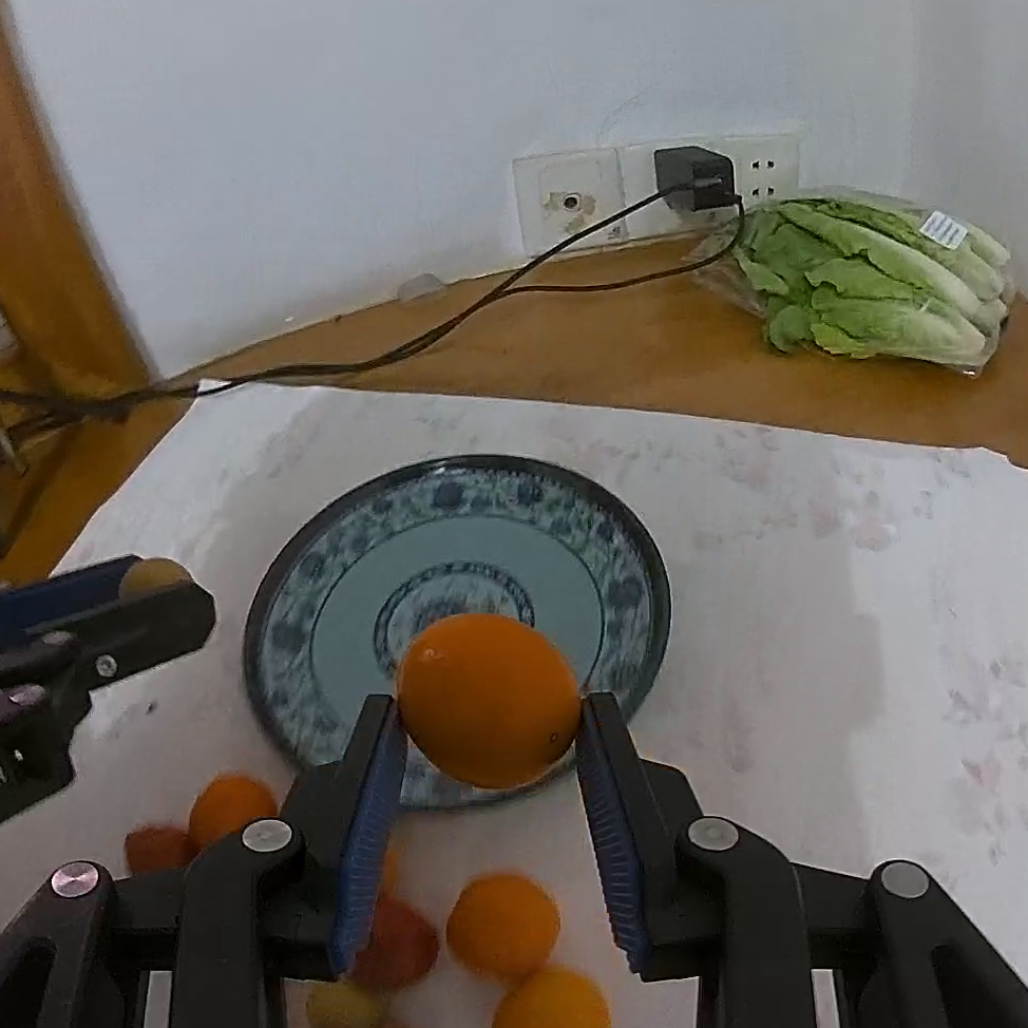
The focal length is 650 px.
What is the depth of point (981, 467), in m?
0.28
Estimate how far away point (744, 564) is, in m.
0.27
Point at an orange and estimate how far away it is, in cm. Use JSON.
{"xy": [490, 701], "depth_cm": 10.4}
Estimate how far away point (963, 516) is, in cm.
26.0
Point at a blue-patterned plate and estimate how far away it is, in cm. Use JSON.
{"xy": [425, 544], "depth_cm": 30.1}
